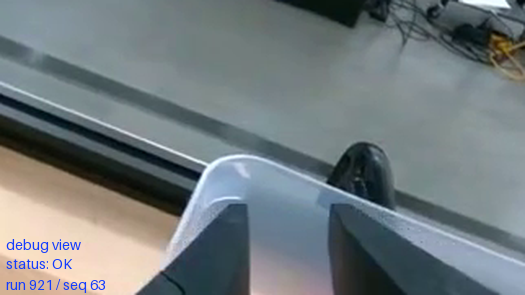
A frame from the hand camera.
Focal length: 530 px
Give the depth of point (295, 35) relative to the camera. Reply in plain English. Around 226 cm.
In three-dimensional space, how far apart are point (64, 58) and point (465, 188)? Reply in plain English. I'd say 139 cm.
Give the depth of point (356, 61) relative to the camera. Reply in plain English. The depth is 225 cm.
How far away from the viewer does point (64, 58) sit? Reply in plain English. I'd say 168 cm.
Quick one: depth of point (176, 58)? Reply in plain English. Point (176, 58) sits about 187 cm away.
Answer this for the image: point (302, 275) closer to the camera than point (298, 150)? Yes.
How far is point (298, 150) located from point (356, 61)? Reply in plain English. Somewhere around 72 cm.
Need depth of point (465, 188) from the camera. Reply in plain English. 181 cm from the camera.
